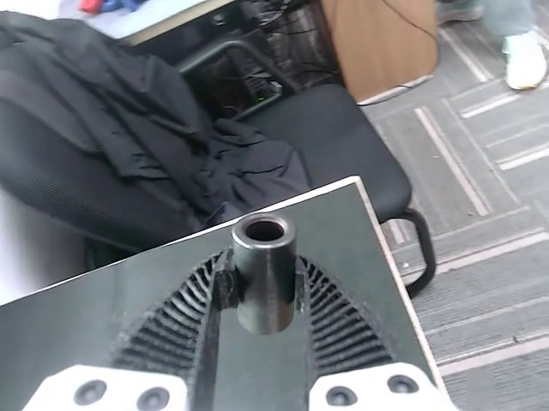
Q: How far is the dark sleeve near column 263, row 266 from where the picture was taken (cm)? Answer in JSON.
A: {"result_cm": 12.0}
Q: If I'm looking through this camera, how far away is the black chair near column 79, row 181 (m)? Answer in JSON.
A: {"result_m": 0.599}
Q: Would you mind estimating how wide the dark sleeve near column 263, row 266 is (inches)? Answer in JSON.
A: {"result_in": 0.8}
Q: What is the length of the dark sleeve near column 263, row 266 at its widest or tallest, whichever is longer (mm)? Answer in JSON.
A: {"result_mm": 43}
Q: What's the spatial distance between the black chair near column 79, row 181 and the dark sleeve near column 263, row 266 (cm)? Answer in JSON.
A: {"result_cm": 57.3}
